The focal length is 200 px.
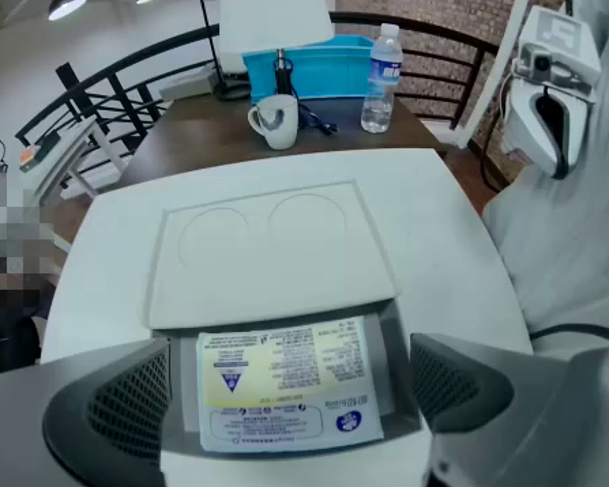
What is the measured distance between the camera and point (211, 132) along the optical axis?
434mm

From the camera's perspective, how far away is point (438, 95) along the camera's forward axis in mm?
1295

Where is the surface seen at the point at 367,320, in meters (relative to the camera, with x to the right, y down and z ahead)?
(0.069, 0.083, 0.212)

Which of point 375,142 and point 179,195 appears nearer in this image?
point 179,195

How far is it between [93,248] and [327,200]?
39.7 centimetres

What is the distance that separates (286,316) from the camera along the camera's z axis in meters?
0.157

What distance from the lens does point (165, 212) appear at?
0.660 feet

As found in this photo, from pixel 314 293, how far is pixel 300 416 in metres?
0.130

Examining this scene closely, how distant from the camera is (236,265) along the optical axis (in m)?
0.174

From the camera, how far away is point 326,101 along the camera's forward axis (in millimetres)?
504

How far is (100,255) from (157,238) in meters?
0.198

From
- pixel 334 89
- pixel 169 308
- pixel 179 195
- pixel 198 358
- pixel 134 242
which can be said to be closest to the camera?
pixel 169 308

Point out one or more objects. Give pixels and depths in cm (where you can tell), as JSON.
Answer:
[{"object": "box", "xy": [274, 248], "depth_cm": 18.4}, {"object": "tissue pack", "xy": [284, 370]}]

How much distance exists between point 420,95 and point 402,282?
1.768m

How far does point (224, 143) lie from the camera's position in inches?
15.96

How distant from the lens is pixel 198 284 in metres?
0.163

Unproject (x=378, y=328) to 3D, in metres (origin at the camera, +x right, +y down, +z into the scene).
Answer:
(0.080, 0.091, 0.208)

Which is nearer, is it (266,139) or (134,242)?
(134,242)
